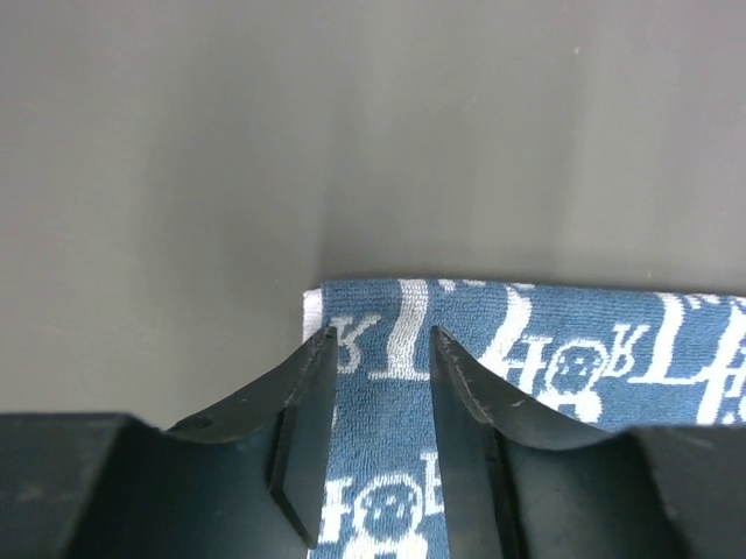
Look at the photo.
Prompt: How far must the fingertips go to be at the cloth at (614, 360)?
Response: 108 mm

